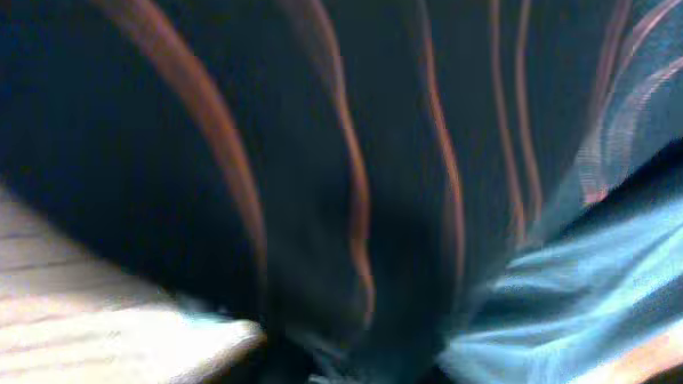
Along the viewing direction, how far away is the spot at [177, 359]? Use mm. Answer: 92 mm from the camera.
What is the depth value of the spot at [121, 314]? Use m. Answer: About 0.078 m.
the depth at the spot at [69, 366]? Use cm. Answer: Depth: 8.2 cm.
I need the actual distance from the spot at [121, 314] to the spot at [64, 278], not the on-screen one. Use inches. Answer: Approximately 0.6 in.
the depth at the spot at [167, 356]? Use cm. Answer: Looks like 9.0 cm.
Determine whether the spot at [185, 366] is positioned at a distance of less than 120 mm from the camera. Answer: yep
